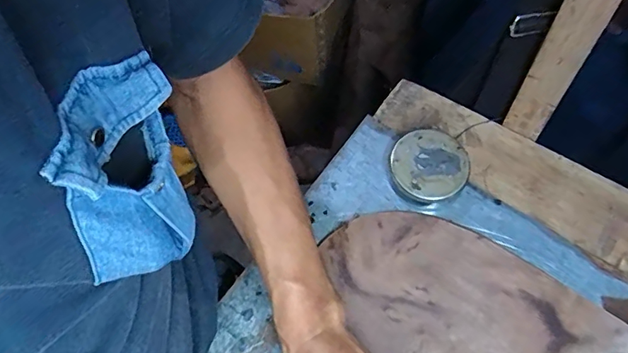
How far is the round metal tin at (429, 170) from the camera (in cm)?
46.5
